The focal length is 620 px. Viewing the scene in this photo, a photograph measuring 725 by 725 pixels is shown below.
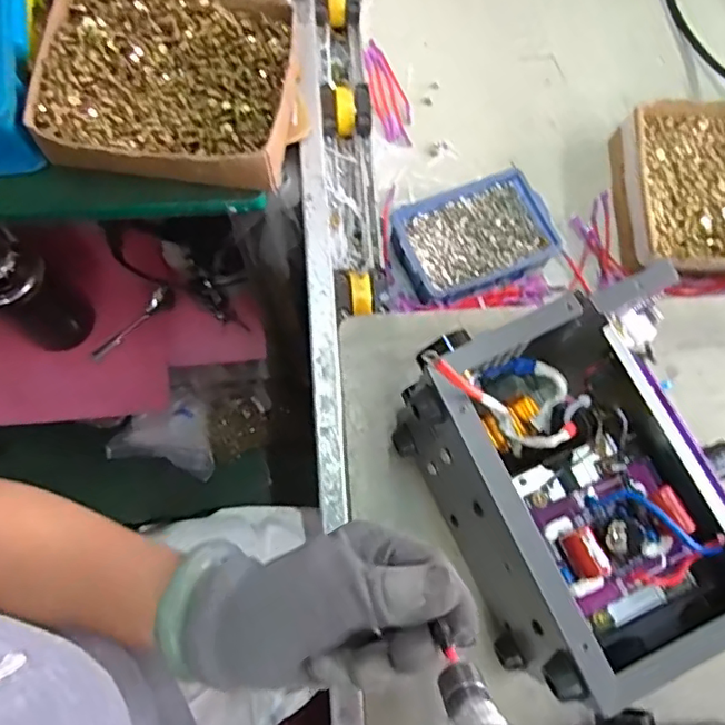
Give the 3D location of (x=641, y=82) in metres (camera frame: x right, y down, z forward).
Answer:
(0.319, -0.320, 0.714)

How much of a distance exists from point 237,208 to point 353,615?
0.39 m

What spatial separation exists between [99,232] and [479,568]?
66.8 centimetres

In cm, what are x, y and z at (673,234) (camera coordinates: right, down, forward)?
(31.3, -12.9, 62.8)

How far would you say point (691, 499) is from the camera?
37.4cm

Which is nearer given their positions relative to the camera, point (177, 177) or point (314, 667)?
point (314, 667)

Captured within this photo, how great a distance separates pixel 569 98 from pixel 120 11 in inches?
18.92

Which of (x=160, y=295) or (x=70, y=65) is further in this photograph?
(x=160, y=295)

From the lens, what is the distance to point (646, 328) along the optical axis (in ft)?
1.34

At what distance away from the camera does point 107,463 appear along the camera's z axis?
1194mm

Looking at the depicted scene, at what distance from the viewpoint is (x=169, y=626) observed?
1.022ft

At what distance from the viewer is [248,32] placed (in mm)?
565

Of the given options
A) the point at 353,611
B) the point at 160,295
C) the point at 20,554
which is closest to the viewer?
the point at 353,611

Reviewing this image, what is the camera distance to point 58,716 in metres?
0.24

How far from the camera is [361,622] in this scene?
11.43 inches

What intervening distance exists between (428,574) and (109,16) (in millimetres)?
556

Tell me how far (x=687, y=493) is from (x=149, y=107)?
0.52m

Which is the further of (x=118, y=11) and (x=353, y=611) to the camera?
(x=118, y=11)

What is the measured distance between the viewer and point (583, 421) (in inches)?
14.82

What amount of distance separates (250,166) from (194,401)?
786 mm

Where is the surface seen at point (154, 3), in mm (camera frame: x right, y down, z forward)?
(-187, -321, 559)

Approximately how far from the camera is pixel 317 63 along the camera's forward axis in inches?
24.70

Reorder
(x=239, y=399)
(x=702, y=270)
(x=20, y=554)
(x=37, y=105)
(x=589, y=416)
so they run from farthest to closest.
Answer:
(x=239, y=399) > (x=702, y=270) > (x=37, y=105) > (x=589, y=416) > (x=20, y=554)
